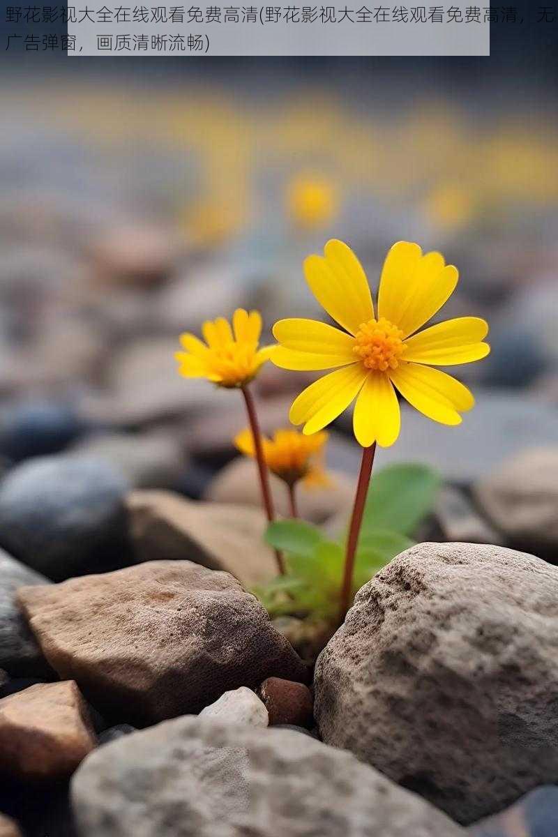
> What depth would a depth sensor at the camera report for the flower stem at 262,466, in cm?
25.2 centimetres
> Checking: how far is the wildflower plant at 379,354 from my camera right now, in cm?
21.4 centimetres
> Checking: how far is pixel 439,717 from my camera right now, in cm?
19.0 centimetres
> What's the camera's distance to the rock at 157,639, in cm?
21.0 centimetres
